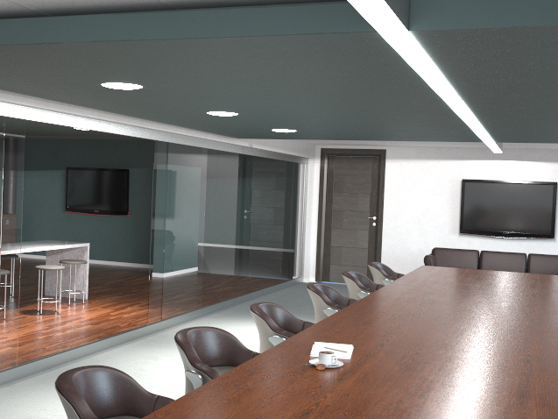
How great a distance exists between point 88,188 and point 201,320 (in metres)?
6.09

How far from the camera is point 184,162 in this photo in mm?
8058

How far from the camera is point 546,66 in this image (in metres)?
3.48

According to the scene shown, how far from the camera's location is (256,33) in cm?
300

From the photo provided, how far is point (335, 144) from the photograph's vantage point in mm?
12068

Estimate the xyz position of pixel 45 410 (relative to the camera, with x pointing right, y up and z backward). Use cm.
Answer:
(-147, -127, -481)

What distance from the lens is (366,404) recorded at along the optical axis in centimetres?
274

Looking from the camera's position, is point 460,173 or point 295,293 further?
point 460,173

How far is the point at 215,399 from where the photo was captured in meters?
2.70

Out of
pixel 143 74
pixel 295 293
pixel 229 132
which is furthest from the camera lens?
pixel 295 293

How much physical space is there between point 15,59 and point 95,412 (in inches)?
73.0

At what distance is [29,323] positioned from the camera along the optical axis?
7727 mm

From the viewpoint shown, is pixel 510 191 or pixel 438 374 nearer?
pixel 438 374

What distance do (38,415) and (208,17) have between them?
113 inches

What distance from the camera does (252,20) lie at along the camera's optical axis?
9.87 ft

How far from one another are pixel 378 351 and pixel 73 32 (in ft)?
6.56

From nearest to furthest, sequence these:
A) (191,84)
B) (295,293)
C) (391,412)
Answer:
(391,412)
(191,84)
(295,293)

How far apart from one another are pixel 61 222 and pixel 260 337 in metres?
10.2

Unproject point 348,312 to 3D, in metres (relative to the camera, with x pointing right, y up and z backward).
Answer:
(0.43, -0.64, -4.84)

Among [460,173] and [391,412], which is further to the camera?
[460,173]

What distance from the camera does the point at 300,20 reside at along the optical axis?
2949 millimetres

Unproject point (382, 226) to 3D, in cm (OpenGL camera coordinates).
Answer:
(159, -26, -1215)

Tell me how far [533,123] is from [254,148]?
14.9ft
